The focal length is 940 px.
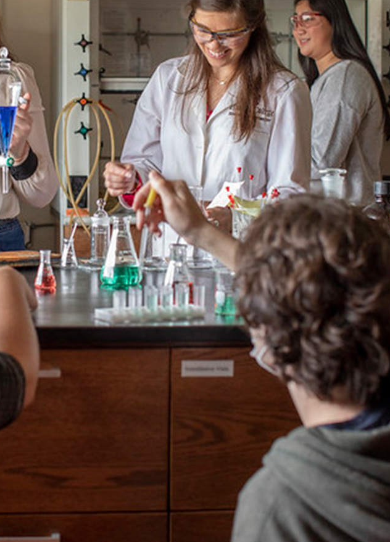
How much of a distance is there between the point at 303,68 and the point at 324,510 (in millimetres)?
3209

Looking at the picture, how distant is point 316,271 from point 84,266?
4.94 feet

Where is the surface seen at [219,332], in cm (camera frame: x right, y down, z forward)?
(4, 11, 164)

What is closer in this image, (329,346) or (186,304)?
(329,346)

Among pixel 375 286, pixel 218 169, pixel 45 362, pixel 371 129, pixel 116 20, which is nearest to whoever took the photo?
pixel 375 286

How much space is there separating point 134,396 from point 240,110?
123 cm

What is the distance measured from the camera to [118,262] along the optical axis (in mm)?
2074

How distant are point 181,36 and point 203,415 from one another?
3.14 meters

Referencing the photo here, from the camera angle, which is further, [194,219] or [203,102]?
[203,102]

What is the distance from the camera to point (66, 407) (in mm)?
1629

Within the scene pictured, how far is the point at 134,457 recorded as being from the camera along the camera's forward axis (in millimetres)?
1650

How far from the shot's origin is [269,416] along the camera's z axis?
168 cm

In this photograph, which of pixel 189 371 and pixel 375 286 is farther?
pixel 189 371

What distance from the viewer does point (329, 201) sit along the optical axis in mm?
1005

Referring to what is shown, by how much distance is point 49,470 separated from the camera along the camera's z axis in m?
1.63

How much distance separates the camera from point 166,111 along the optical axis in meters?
2.77

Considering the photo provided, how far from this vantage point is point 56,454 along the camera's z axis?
163 cm

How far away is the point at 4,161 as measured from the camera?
6.74 feet

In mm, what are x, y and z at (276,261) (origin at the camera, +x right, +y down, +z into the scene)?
(83, -10, 960)

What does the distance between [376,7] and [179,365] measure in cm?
302

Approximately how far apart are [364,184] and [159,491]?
2242mm

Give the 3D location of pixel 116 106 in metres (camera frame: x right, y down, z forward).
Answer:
(-0.38, -0.79, 4.49)

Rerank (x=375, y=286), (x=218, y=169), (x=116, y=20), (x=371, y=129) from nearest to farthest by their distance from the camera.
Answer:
(x=375, y=286)
(x=218, y=169)
(x=371, y=129)
(x=116, y=20)
